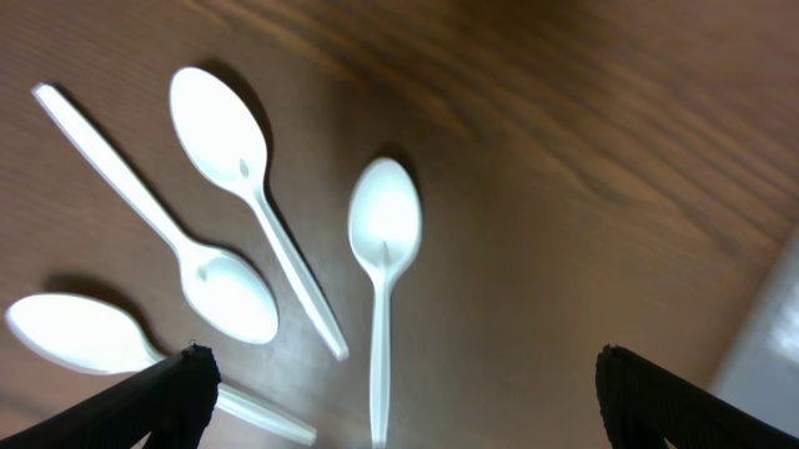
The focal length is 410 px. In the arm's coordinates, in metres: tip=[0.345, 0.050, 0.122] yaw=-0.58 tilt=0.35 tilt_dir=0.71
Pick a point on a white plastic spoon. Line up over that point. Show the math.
White plastic spoon: pixel (226, 292)
Going straight down, the gripper lands at: (377, 259)
Gap right in the picture ≈ -0.082 m
Gap up in the picture ≈ -0.018 m
Picture right, in the arm's axes = (cos(yaw), sin(yaw)) = (cos(-0.58), sin(-0.58)) = (0.836, -0.548)
Picture up, in the arm's axes = (-sin(yaw), cos(yaw)) = (0.548, 0.836)
Move = gap right × picture right + gap up × picture up = -0.082 × (0.836, -0.548) + (-0.018) × (0.548, 0.836) = (-0.078, 0.030) m
Goal = tip + move = (0.345, 0.050) + (-0.078, 0.030) = (0.267, 0.080) m
Distance to move = √((-0.078)² + 0.030²) = 0.084 m
Lined up before moving (within 0.02 m)? 0.084 ≥ 0.02, so no
